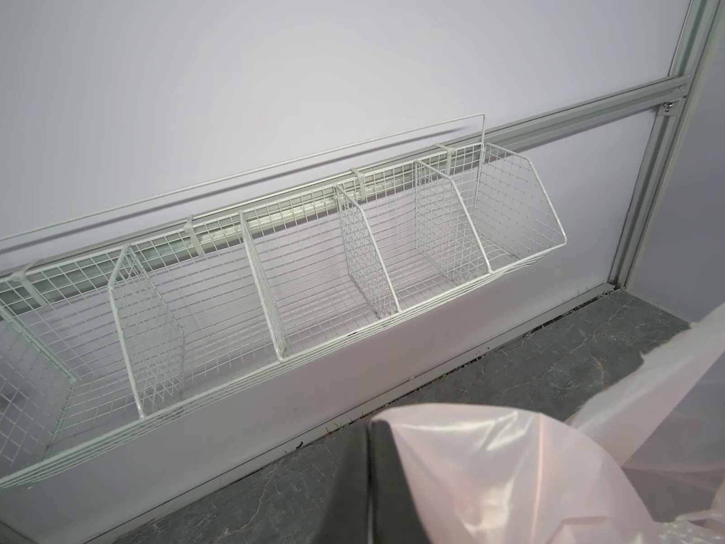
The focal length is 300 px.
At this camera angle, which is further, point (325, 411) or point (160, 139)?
point (325, 411)

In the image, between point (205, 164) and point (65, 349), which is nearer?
point (205, 164)

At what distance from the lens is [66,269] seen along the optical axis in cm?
29.9

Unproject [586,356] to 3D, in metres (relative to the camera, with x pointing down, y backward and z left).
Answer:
(0.145, -0.564, -0.411)

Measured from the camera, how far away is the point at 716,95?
48.5 centimetres

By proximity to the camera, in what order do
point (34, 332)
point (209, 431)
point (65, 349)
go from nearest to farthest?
1. point (34, 332)
2. point (65, 349)
3. point (209, 431)

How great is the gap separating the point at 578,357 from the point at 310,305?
0.500 metres

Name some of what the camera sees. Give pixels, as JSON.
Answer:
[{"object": "white wire basket rack", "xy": [299, 263]}, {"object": "thin translucent pale-pink plastic bag", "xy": [511, 471]}]

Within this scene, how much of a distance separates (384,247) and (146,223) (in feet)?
0.961

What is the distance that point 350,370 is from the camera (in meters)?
0.528

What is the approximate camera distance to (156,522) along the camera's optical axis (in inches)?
17.85

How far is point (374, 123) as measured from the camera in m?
0.366

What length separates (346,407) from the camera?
558mm

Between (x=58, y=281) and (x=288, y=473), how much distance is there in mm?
388

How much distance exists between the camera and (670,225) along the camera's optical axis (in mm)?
587

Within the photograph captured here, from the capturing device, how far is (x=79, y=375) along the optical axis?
14.01 inches

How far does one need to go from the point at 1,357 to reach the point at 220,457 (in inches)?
11.99

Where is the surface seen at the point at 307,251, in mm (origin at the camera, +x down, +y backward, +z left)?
(-26, -410, 74)
